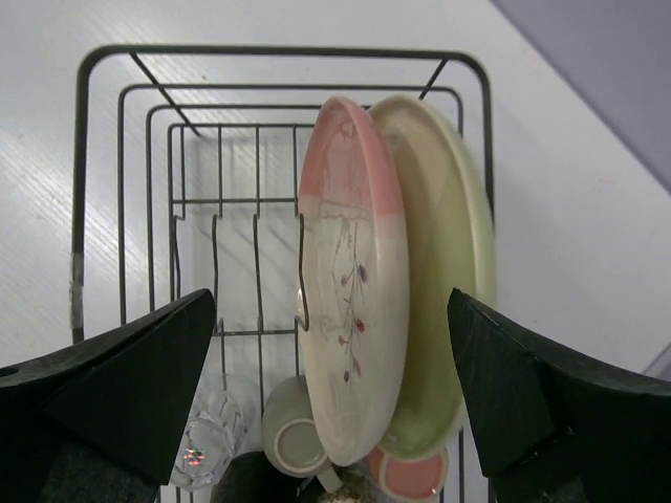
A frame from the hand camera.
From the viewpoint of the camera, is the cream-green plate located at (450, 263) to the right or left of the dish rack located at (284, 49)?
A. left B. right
B. right

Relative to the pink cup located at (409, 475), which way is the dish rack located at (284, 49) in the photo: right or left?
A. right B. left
B. left

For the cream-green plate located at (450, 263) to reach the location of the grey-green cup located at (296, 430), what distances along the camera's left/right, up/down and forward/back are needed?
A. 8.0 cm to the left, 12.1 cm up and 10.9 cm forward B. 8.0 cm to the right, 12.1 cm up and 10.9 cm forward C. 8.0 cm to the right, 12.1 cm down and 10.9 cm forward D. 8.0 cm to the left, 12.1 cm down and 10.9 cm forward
D. 8.0 cm to the left, 12.1 cm down and 10.9 cm forward

